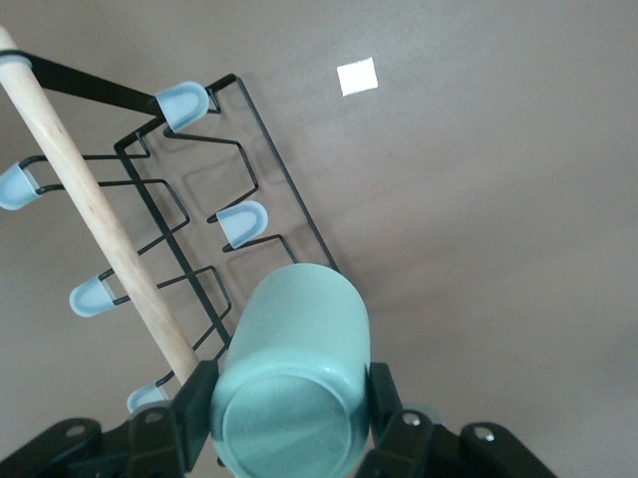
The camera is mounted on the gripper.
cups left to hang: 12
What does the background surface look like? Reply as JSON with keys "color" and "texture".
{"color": "greyish beige", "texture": "smooth and plain"}
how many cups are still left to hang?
12 cups
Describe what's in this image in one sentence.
A black gripper holds a light teal cup near a black wire rack with pale blue tips and a light wooden pole, above a plain greyish surface.
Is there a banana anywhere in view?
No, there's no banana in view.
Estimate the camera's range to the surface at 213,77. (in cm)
33.6 cm
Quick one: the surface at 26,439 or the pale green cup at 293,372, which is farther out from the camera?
the surface at 26,439
